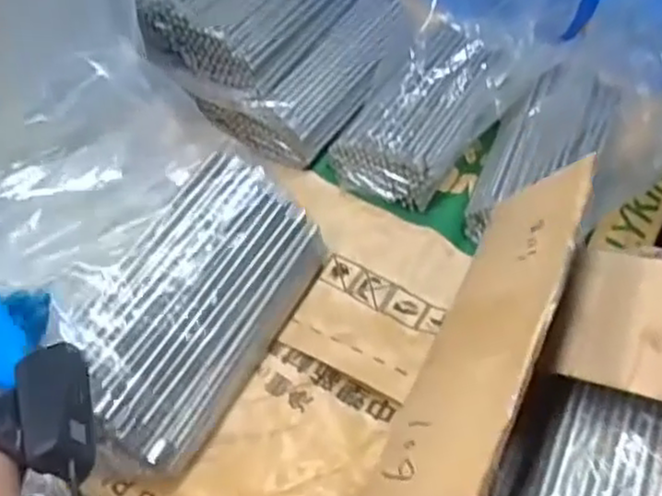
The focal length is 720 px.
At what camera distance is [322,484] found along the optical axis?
54.6 centimetres

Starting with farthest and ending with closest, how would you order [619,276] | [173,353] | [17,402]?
[173,353] > [619,276] > [17,402]

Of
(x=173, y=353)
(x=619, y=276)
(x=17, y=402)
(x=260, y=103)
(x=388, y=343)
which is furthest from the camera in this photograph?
(x=260, y=103)

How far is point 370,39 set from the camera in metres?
0.747

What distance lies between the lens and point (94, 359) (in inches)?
20.18

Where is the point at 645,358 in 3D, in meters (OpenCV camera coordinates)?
(0.194, 0.068, 0.444)

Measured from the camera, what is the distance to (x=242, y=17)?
71.0 centimetres

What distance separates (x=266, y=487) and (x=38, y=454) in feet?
0.843

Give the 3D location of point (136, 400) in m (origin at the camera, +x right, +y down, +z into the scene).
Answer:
(-0.141, 0.111, 0.522)

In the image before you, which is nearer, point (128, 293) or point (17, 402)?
point (17, 402)

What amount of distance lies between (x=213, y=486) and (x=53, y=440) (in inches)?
9.60

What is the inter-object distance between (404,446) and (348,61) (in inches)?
17.35

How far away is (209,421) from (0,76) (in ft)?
0.963

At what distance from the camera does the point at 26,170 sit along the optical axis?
524 millimetres

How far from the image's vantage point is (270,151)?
748mm

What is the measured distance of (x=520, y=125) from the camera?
74.2 centimetres

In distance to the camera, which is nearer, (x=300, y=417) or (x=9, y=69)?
(x=9, y=69)

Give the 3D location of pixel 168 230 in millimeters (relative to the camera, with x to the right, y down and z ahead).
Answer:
(-131, -15, 578)

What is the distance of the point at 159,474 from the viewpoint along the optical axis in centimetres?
54.8

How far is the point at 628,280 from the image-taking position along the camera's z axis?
482 millimetres

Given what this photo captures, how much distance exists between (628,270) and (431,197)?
27.6cm

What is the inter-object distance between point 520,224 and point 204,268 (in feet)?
0.804

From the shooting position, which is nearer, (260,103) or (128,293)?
(128,293)
